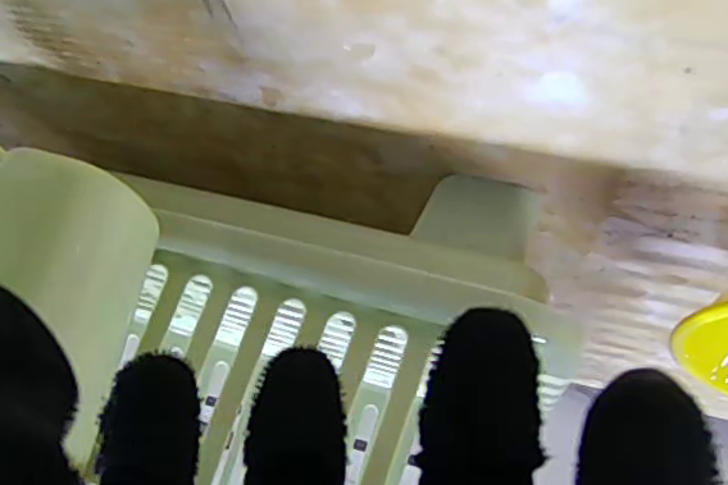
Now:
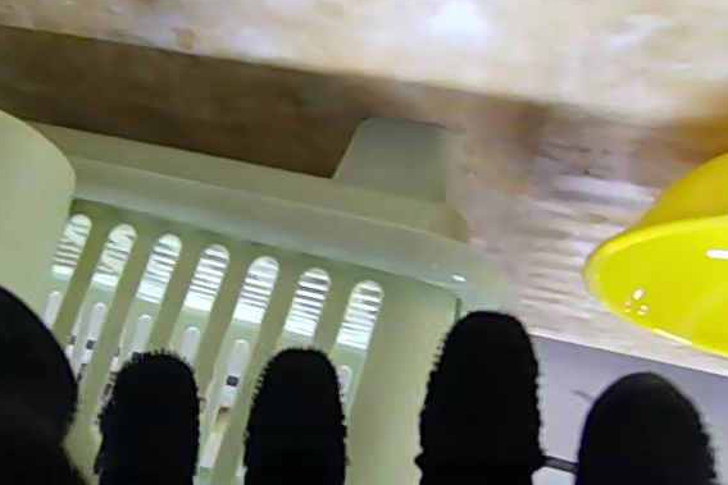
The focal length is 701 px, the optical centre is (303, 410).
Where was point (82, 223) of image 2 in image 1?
[160, 272]
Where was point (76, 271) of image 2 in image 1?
[153, 317]
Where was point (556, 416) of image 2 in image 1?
hidden
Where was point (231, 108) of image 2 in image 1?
[307, 162]
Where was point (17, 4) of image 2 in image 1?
[107, 60]
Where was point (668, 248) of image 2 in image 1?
out of view
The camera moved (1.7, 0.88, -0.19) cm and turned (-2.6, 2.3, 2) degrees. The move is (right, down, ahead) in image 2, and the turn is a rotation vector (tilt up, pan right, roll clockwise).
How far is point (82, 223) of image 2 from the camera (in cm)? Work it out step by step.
In image 1: (160, 272)
Lens distortion: small
Corrected for the turn = (160, 272) rotated by (2.6, -2.3, -2) degrees = (123, 243)
Parallax in x = 123 − 82 = 41 px
Pixels from centre = 123 − 303 = -180 px
Depth = (focal length × move right − pixels from centre × move ahead) / parallax = (701 × 1.7 − (-180) × (-0.19)) / 41 = (1191.7 − 34.2) / 41 = 1157.5 / 41 = 28.2 cm
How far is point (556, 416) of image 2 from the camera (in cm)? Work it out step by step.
In image 1: hidden, so can't triangulate
Estimated depth ≈ 54.1 cm
